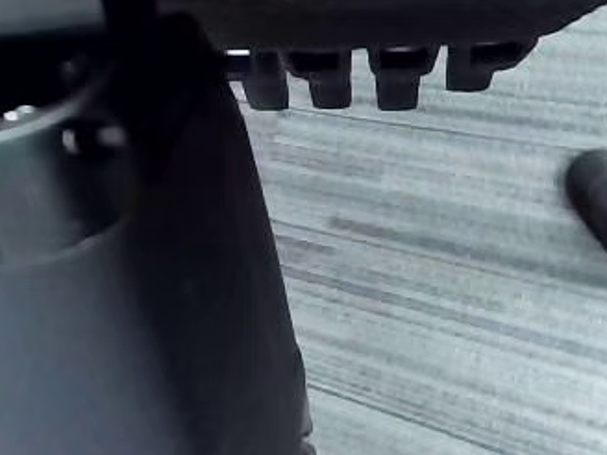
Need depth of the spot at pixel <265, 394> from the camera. 72 millimeters
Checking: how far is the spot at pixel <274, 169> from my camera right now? 684 millimeters
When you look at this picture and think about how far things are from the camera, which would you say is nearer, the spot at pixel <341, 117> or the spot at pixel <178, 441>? The spot at pixel <178, 441>
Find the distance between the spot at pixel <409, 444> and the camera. 620 millimeters
